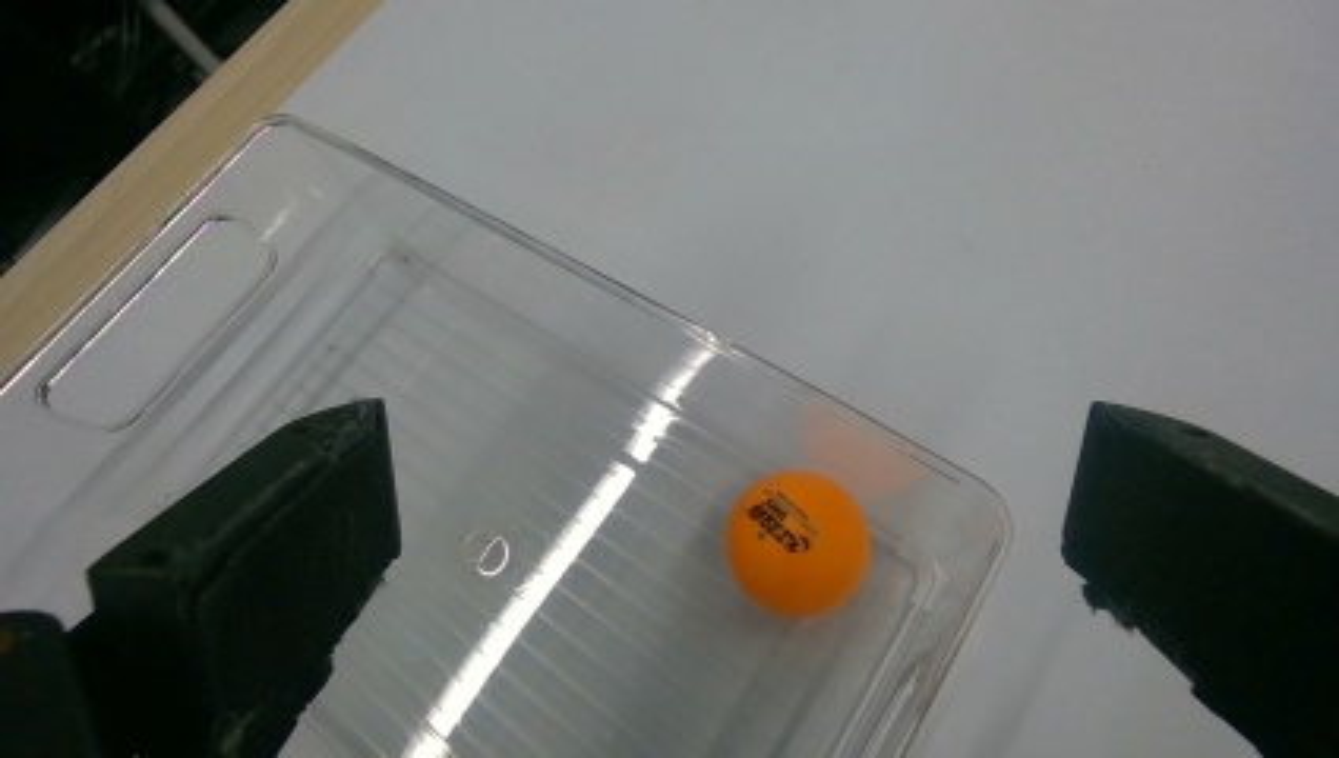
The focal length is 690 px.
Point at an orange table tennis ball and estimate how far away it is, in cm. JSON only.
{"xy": [797, 535], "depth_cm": 18.0}
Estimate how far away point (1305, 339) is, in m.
0.221
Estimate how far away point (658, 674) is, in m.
0.216
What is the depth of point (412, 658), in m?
0.232
